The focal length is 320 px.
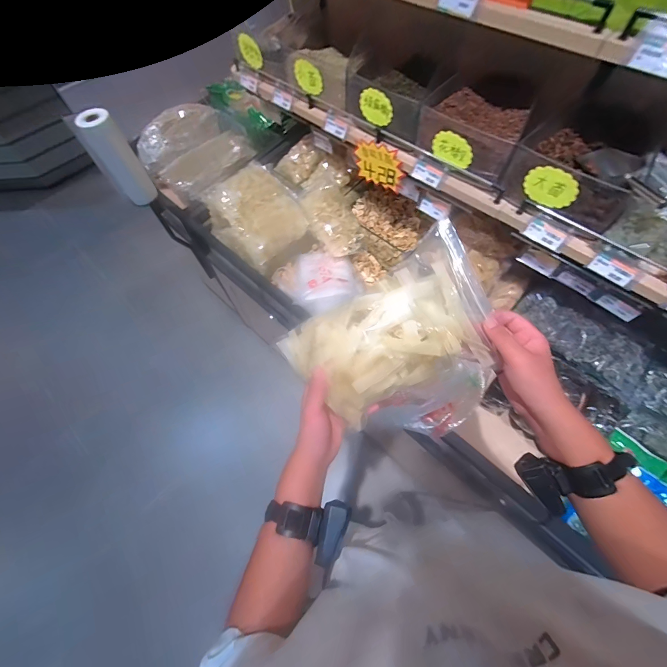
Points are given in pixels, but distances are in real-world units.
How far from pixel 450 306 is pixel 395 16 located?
1157 mm

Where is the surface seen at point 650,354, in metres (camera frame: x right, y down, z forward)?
(0.870, 0.058, 0.879)

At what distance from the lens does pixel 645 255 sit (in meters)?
0.675

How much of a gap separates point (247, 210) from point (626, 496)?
108.7 cm

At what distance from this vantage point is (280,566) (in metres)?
0.370

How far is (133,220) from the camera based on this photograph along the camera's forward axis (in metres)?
2.097

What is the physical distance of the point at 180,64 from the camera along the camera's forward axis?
56.44 inches

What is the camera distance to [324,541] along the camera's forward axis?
394 millimetres

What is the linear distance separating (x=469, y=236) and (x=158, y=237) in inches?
79.31

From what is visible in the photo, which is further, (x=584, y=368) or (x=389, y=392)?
(x=584, y=368)

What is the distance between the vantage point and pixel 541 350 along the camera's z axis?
0.374m

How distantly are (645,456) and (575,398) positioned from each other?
0.183 meters

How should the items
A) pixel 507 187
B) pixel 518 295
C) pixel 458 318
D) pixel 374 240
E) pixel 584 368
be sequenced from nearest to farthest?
pixel 458 318
pixel 507 187
pixel 584 368
pixel 518 295
pixel 374 240

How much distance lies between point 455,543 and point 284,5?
1607 mm

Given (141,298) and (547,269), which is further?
(141,298)

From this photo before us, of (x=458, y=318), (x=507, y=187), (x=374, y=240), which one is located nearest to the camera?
(x=458, y=318)

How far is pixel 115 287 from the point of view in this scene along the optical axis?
2061mm

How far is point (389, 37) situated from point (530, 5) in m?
0.620

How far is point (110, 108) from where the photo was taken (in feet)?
4.756

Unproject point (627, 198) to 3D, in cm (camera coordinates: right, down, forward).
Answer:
(59.9, -27.4, 65.2)

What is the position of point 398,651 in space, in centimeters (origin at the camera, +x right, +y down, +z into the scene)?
(4.6, 22.3, 22.5)

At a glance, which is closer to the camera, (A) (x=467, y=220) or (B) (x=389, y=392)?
(B) (x=389, y=392)

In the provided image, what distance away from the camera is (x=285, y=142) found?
4.247 ft
